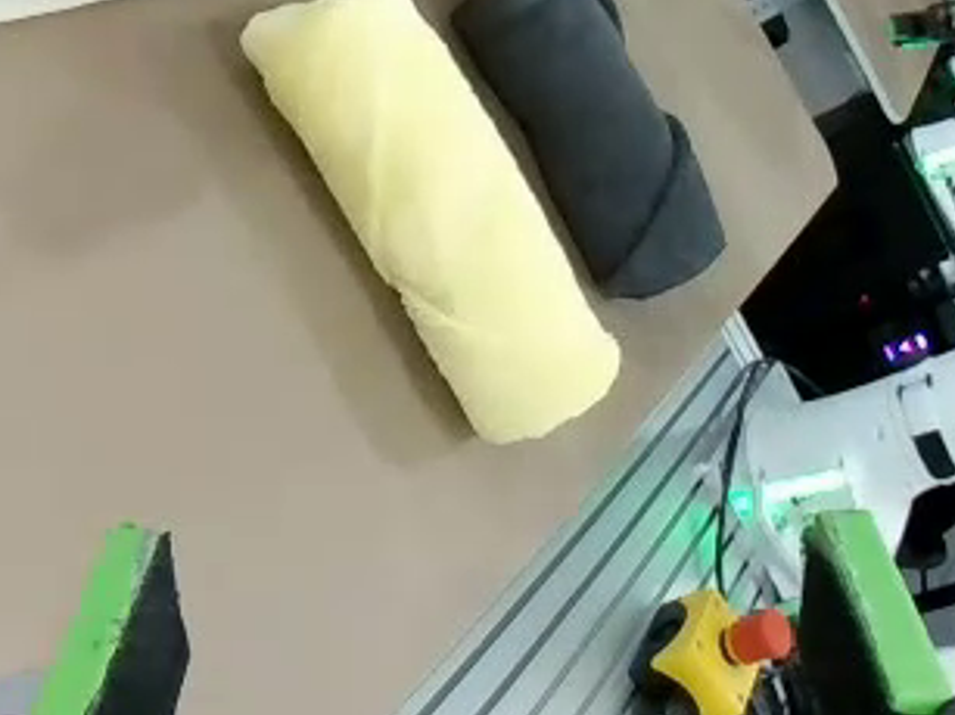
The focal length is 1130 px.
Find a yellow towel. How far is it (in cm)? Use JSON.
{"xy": [427, 184], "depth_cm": 48.3}
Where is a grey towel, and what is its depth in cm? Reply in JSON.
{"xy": [536, 29], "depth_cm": 62.2}
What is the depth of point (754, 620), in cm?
76.1
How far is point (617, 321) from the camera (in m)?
0.67
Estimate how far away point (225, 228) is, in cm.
46.2
